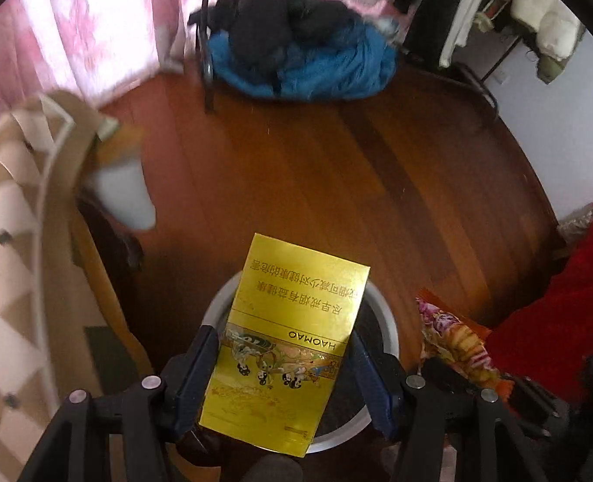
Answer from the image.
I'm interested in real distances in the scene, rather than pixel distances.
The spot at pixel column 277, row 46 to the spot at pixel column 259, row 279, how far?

25.4 in

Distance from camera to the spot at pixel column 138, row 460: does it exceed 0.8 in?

yes

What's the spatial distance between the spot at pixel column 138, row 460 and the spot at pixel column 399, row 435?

2.8 in

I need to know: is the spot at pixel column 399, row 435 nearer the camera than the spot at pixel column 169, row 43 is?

yes

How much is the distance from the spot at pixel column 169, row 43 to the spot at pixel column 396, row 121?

32.3 in

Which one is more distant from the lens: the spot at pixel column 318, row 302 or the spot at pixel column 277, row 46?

the spot at pixel column 277, row 46

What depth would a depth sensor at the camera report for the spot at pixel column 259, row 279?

4.4 in

